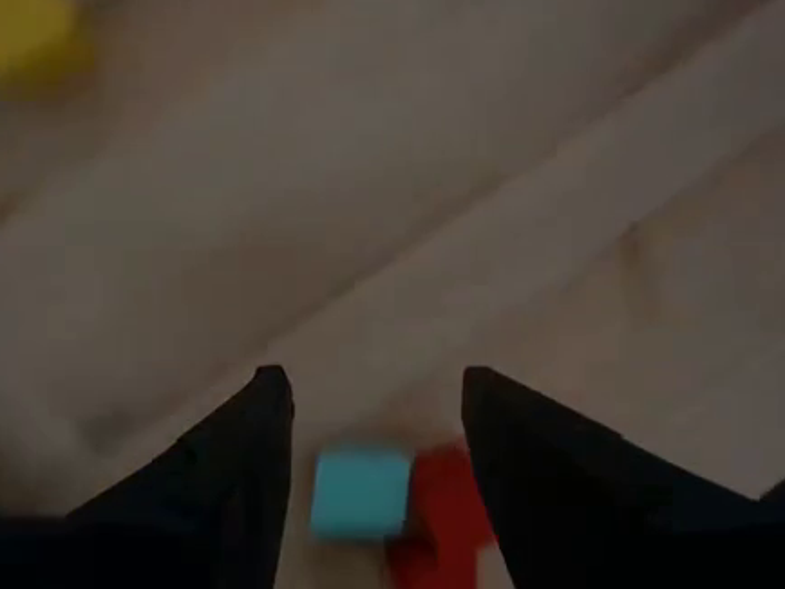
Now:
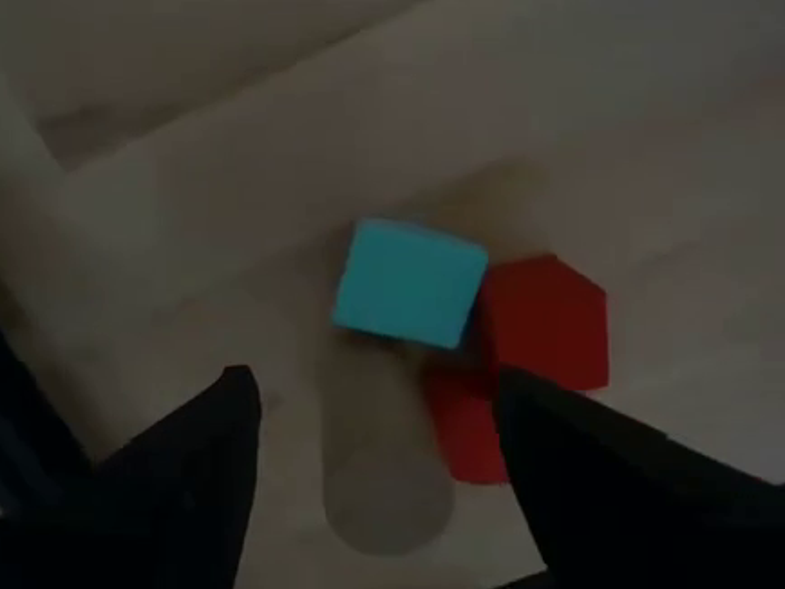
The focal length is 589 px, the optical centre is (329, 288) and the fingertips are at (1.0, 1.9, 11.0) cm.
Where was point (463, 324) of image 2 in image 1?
[404, 515]
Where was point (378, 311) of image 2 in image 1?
[344, 518]
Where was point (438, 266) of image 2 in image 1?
[378, 479]
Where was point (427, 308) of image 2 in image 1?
[377, 509]
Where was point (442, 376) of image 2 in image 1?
[400, 546]
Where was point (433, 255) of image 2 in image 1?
[373, 472]
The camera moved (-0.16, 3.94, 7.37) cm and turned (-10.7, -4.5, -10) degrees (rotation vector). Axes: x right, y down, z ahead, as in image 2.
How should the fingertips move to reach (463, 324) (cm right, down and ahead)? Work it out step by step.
Match in image 1: (404, 515)
Lens distortion: small
Corrected for the turn = (404, 515) rotated by (10.7, 4.5, 10) degrees = (416, 411)
Parallax in y = 411 - 324 = 87 px
Pixels from centre = 411 - 288 = 123 px
Depth = (focal length · move down - pixels from centre · move ahead) / parallax = (589 · 3.94 - 123 · 7.37) / 87 = (2320.66 - 906.51) / 87 = 1414.15 / 87 = 16.3 cm
Right of the camera = (x - centre x) · depth / focal length = (463 - 329) · 16.3 / 589 = 3.7 cm
Down from the camera = (y - centre y) · depth / focal length = (324 - 288) · 16.3 / 589 = 1.0 cm
Offset = (right, down, depth) - fingertips = (3.7, 1.0, 16.3) - (1.0, 1.9, 11.0) = (2.7, -0.9, 5.3) cm
Between the fingers? no
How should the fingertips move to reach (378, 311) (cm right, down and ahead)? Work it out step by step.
Match in image 1: (344, 518)
Lens distortion: small
Corrected for the turn = (344, 518) rotated by (10.7, 4.5, 10) degrees = (359, 403)
Parallax in y = 403 - 311 = 92 px
Pixels from centre = 403 - 288 = 115 px
Depth = (focal length · move down - pixels from centre · move ahead) / parallax = (589 · 3.94 - 115 · 7.37) / 92 = (2320.66 - 847.55) / 92 = 1473.11 / 92 = 16.0 cm
Right of the camera = (x - centre x) · depth / focal length = (378 - 329) · 16.0 / 589 = 1.3 cm
Down from the camera = (y - centre y) · depth / focal length = (311 - 288) · 16.0 / 589 = 0.6 cm
Offset = (right, down, depth) - fingertips = (1.3, 0.6, 16.0) - (1.0, 1.9, 11.0) = (0.3, -1.3, 5.0) cm
Between the fingers? no
